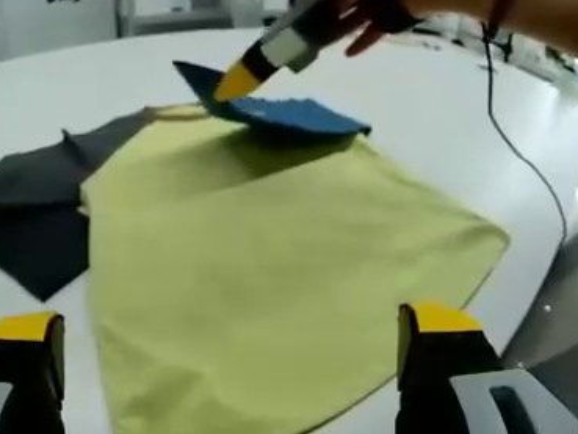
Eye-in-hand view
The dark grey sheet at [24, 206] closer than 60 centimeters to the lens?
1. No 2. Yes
2. Yes
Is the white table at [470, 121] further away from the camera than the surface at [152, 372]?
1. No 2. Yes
2. Yes
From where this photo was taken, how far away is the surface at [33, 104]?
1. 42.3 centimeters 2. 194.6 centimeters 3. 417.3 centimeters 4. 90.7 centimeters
1. 42.3 centimeters
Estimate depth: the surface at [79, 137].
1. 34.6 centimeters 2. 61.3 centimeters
1. 34.6 centimeters
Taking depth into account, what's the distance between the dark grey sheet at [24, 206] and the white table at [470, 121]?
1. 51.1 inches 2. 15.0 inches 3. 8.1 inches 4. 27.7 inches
4. 27.7 inches
